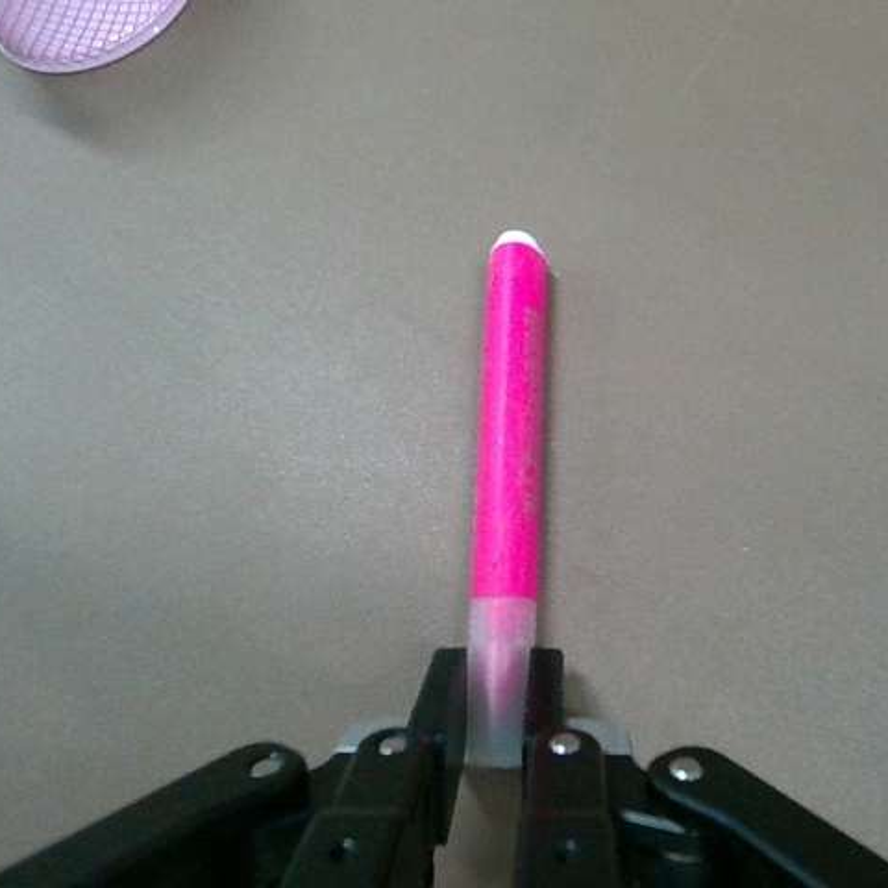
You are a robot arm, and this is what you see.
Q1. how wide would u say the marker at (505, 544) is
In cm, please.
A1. Best guess: 1.5cm.

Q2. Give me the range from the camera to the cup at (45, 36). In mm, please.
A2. It's about 243mm away.

